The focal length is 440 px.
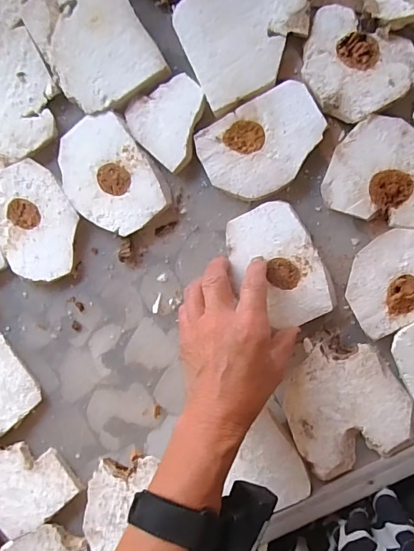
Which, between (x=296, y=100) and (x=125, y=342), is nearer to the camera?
(x=296, y=100)

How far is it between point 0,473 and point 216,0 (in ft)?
1.55

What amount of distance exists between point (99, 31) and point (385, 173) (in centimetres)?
27.1

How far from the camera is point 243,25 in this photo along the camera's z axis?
0.38m

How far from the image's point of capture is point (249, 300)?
0.34m

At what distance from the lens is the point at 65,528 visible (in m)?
0.42

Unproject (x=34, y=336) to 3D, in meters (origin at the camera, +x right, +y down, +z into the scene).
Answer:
(-0.177, 0.065, 0.460)

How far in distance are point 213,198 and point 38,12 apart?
22.1 centimetres

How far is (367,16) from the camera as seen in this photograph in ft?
1.19

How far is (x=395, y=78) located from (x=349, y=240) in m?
0.13

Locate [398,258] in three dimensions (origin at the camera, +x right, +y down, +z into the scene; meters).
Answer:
(0.159, -0.013, 0.359)

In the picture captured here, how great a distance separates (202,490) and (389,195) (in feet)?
0.89

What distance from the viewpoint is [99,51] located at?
40.5 cm

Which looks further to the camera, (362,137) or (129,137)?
(129,137)

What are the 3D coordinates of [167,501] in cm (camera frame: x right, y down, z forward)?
(-2.6, 15.1, 28.2)

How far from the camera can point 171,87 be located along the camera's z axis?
0.40m

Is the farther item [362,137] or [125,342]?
[125,342]

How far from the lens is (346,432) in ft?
1.24

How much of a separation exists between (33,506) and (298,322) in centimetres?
31.5

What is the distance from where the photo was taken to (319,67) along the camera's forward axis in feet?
1.20

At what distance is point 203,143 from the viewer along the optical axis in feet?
1.30
